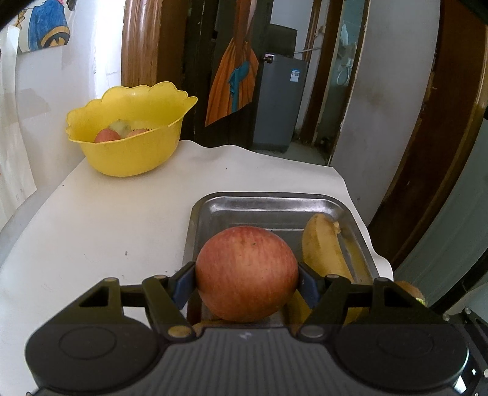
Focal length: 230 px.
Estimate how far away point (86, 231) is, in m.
0.23
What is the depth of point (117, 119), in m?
0.35
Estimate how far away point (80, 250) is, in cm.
20.4
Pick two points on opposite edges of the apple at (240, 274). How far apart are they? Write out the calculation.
Physical size ≈ 5.8 cm
Edges: (196, 274), (298, 274)
Size in pixels = 298 − 196 = 102 px
